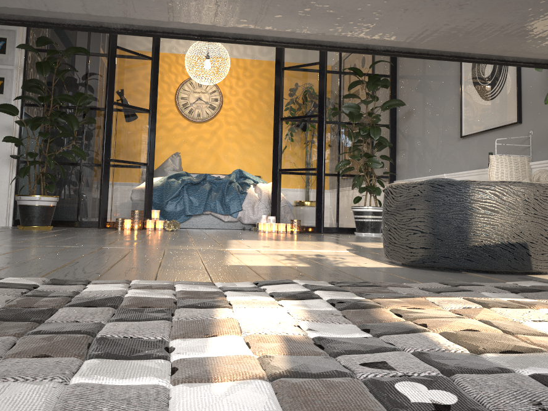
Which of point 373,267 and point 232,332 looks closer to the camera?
point 232,332

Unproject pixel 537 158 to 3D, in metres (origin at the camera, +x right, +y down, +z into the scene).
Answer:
(1.79, -0.32, 3.70)

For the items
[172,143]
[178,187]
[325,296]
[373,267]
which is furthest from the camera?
[172,143]

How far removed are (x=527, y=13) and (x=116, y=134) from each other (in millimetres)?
4939

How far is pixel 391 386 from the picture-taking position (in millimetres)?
583

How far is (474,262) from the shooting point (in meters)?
1.96

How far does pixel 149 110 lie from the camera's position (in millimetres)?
5563

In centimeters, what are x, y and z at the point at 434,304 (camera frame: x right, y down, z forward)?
(32, 20, 112)

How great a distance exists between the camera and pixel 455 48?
82 cm

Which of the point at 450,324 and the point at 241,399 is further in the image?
the point at 450,324

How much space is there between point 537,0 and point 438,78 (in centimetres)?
475

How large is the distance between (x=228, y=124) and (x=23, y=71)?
3.54 metres

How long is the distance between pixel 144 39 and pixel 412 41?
5.15 m

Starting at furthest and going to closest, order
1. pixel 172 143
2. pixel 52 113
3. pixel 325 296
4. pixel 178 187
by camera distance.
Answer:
pixel 172 143 > pixel 178 187 > pixel 52 113 > pixel 325 296

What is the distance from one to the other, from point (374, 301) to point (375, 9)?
661mm

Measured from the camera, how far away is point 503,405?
1.80 feet

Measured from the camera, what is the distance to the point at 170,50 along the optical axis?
8291 mm

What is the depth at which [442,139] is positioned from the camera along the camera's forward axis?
5032 mm

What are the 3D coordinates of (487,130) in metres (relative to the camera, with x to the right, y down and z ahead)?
(1.67, -0.59, 4.24)

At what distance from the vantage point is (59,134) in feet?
15.9

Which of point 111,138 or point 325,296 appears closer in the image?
point 325,296

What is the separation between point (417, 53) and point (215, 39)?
312mm

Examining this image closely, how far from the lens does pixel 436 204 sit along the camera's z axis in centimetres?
202
